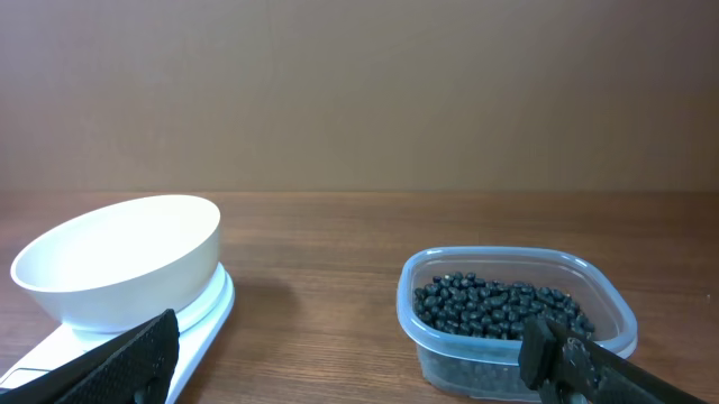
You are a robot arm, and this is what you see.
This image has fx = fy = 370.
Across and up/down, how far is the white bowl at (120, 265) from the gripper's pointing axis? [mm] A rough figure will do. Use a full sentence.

Move the gripper 255 mm to the left and 153 mm down.

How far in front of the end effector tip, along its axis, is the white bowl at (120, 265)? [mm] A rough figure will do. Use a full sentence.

Along where the gripper points, the separation between its tips and the white bowl at (120, 265) is 252 mm.

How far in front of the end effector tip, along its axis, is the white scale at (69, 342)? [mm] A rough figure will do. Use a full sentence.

Along where the gripper points, the separation between its tips and the white scale at (69, 342) is 168 mm.

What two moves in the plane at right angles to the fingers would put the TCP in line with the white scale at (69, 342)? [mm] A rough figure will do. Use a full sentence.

Aligning the claw with the white scale at (69, 342) in the tool frame takes 259 mm to the left and 179 mm down.

